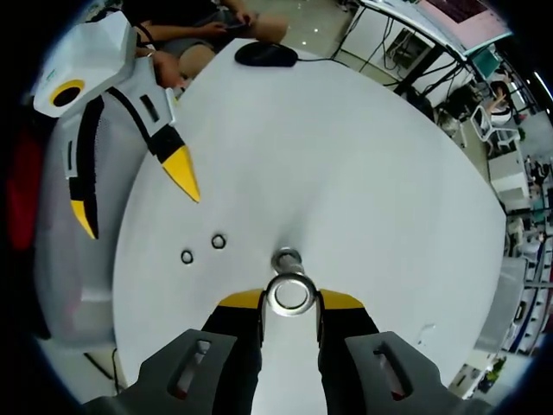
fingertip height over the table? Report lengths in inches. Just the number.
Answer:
3.5
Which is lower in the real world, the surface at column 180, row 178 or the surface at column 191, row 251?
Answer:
surface at column 191, row 251
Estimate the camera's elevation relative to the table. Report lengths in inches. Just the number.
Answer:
8.6
